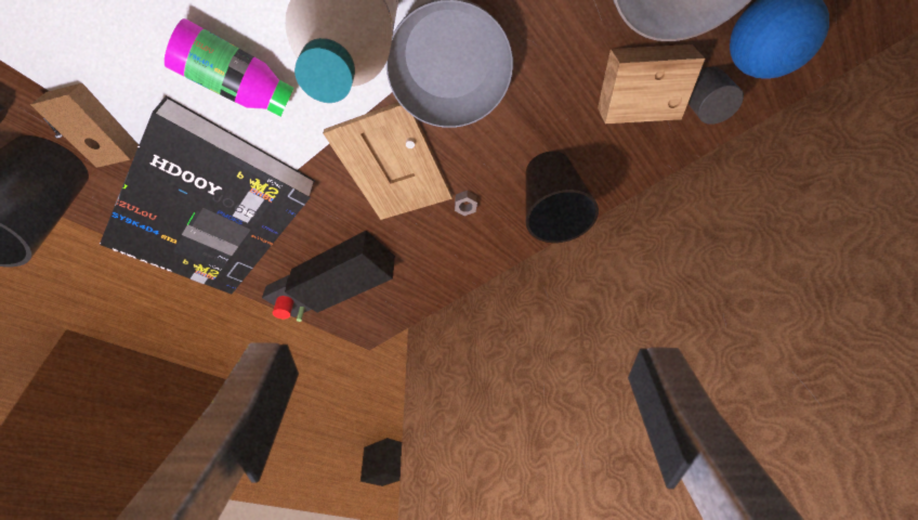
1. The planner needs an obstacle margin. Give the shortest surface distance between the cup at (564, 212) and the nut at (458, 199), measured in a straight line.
About 2.4in
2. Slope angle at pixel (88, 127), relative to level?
About 1°
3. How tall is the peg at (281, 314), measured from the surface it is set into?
About 0.9in
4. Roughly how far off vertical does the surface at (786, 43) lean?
About 67°
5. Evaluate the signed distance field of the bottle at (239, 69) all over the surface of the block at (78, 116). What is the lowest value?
About 4.2in
